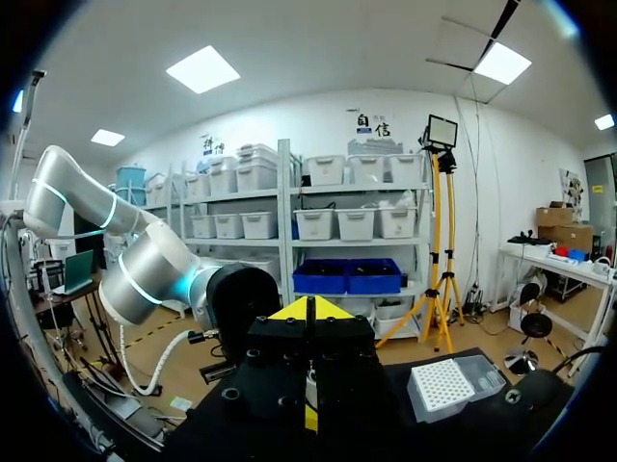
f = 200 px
- closer one (the spot at pixel x=338, y=252, the spot at pixel x=357, y=184): The spot at pixel x=357, y=184
- true distance the spot at pixel x=357, y=184 to the spot at pixel x=167, y=248: 5 feet
- distance from camera to the spot at pixel x=288, y=60: 5 feet
- the spot at pixel x=416, y=112 depth from viewpoint: 6 feet
- camera depth of the spot at pixel x=296, y=88: 6 feet
- measured distance the spot at pixel x=296, y=88 to the spot at pixel x=181, y=291: 8 feet
- Euclidean the spot at pixel x=288, y=60–the spot at pixel x=338, y=252: 7 feet
